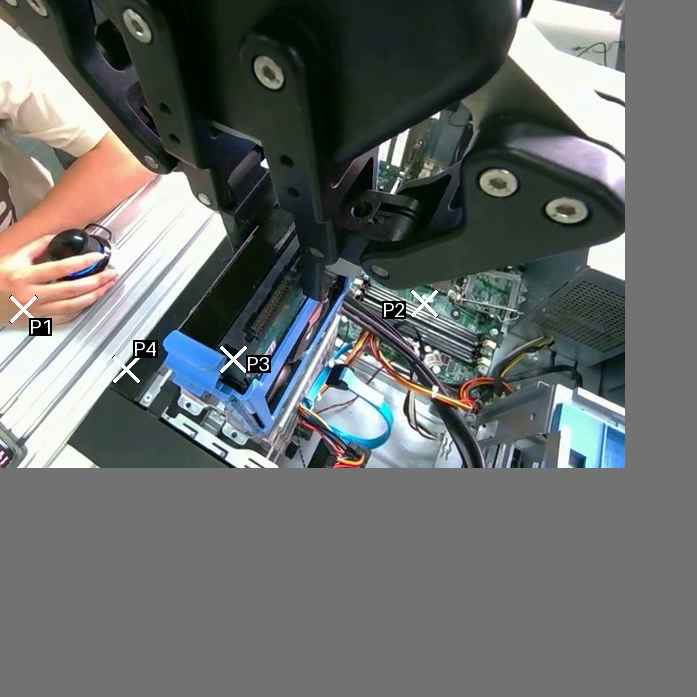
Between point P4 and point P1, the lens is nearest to point P4.
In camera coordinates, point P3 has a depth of 12cm.
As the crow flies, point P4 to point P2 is 31cm.
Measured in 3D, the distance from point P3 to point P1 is 40cm.
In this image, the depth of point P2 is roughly 43cm.
